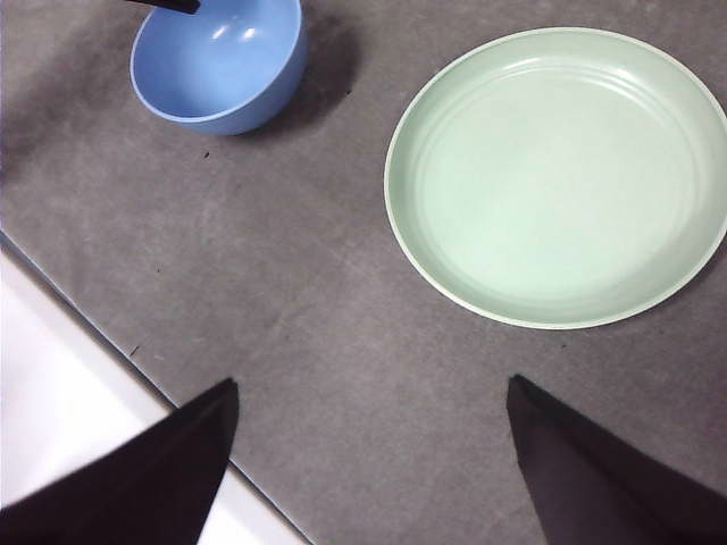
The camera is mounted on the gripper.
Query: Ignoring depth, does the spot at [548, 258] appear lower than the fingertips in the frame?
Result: No
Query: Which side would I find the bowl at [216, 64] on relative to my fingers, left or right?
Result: Left
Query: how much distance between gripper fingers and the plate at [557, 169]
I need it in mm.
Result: 258 millimeters
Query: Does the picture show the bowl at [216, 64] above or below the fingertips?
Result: Above
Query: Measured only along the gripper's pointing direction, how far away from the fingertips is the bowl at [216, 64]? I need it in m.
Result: 0.352 meters
